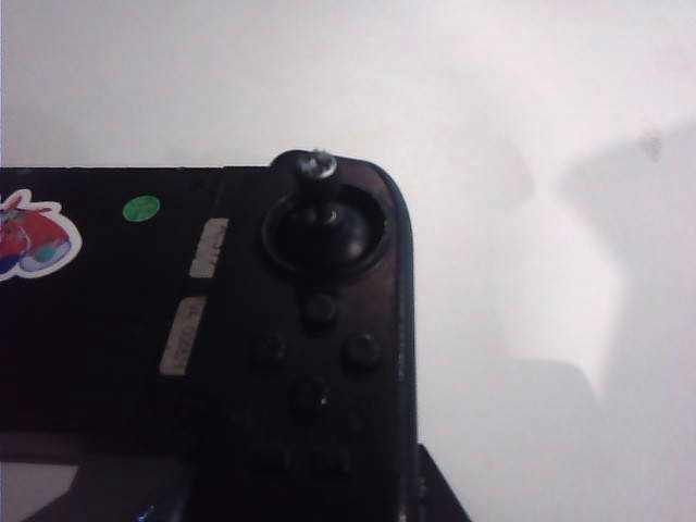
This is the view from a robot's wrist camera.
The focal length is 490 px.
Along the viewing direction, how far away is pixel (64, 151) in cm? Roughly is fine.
The z-distance from the camera to pixel (64, 151) is 19cm.

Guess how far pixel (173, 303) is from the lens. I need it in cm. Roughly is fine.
The range from the camera to pixel (173, 303) is 12cm.

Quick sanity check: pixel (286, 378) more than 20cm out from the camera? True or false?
False.

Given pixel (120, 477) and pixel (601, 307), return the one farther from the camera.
Between pixel (120, 477) and pixel (601, 307), the object deeper in the scene is pixel (601, 307).

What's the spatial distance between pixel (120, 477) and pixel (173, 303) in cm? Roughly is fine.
The distance of pixel (120, 477) from pixel (173, 303) is about 4cm.

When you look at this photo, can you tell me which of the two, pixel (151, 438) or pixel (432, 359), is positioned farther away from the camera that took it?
Given pixel (151, 438) and pixel (432, 359), the farther one from the lens is pixel (432, 359).

